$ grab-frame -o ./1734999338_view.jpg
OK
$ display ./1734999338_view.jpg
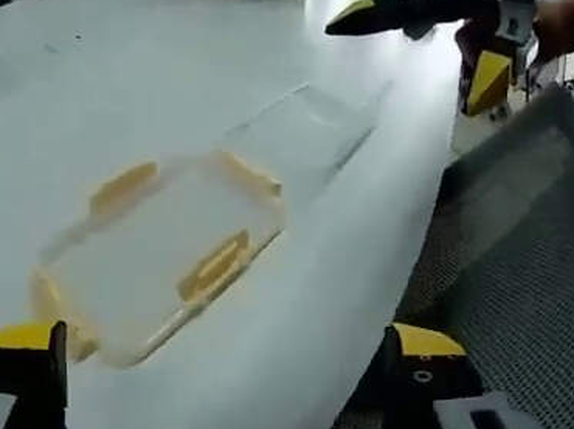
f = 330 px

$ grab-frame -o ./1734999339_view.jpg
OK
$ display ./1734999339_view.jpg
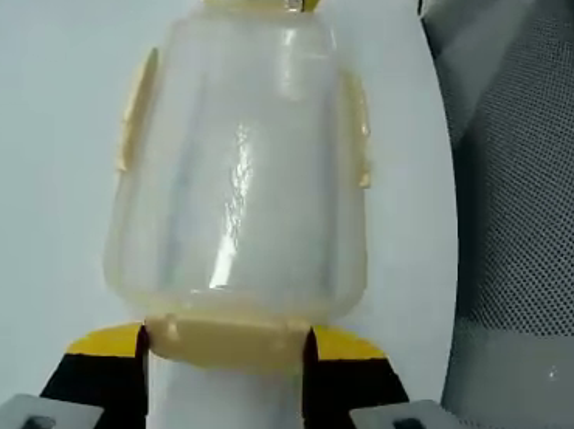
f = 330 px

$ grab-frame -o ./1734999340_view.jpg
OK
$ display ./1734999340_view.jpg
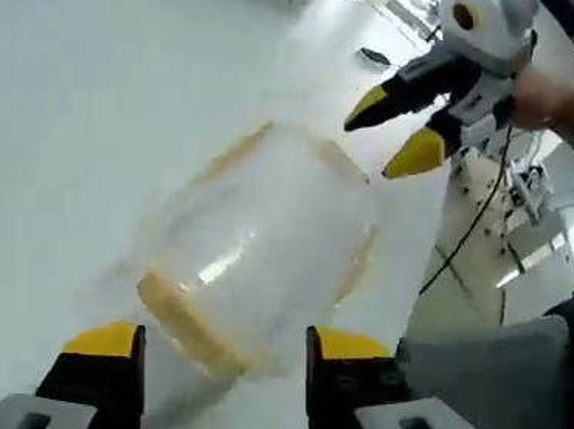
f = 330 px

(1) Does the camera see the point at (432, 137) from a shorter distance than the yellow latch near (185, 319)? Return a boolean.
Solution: False
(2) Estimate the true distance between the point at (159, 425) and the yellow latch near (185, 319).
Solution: Around 86 millimeters.
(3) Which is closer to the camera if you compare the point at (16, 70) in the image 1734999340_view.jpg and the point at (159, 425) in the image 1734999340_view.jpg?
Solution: The point at (159, 425) in the image 1734999340_view.jpg.
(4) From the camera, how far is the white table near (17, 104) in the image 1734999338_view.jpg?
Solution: Around 290 millimeters.
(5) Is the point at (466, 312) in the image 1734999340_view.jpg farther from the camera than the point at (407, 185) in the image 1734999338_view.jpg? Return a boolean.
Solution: True
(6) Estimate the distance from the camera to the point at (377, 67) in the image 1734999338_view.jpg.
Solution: Around 532 millimeters.
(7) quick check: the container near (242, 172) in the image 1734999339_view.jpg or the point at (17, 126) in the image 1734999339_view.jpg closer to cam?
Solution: The container near (242, 172) in the image 1734999339_view.jpg.
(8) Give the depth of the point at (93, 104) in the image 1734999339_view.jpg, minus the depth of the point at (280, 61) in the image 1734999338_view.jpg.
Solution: -216 millimeters.
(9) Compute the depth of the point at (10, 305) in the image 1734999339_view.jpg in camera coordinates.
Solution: Around 185 millimeters.
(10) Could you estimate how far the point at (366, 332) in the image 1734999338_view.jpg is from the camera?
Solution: Around 218 millimeters.
